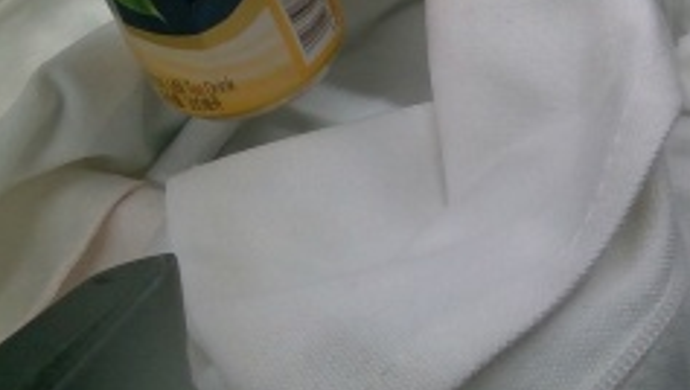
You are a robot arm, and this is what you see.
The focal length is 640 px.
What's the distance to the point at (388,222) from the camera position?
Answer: 167 millimeters.
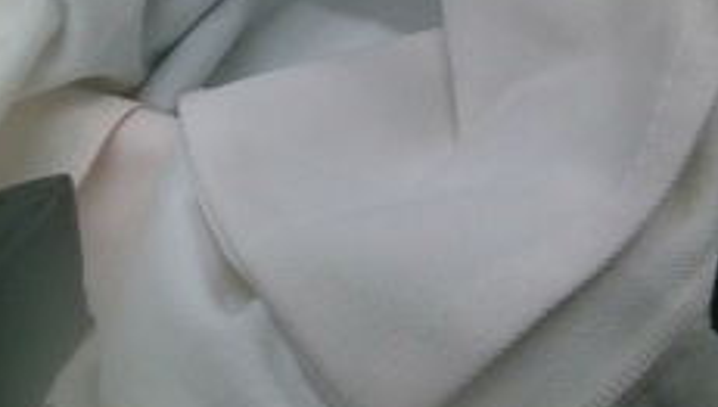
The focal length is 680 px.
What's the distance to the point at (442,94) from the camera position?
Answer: 190 millimeters.
